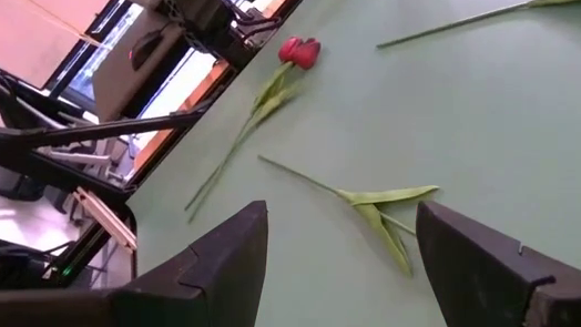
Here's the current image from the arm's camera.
> How far is it from the surface at x=81, y=63 over to the surface at x=183, y=183?
[A] 295.7cm
[B] 110.9cm
[C] 181.1cm
A
> What's the z-distance of the surface at x=459, y=265 from the camera?
[A] 4.8cm
[B] 2.9cm
[C] 1.7cm
[D] 8.0cm
D
> From this vantage point, how far off is the surface at x=559, y=153?
[A] 25.3cm
[B] 6.7cm
[C] 13.0cm
A
> The surface at x=183, y=183 or the surface at x=81, y=63, farther from camera?
[A] the surface at x=183, y=183
[B] the surface at x=81, y=63
B
> Work out how far the surface at x=548, y=238 is from the camera's viewpoint.
[A] 23.3cm
[B] 39.3cm
[C] 66.1cm
A
> Estimate the real-world distance between the surface at x=183, y=195 and the surface at x=559, y=153.
[A] 105.6cm
[B] 51.9cm
B
> Tell me the distance from the camera to the surface at x=183, y=195.
[A] 37.2cm
[B] 98.7cm
[C] 60.6cm
[D] 160.8cm
C
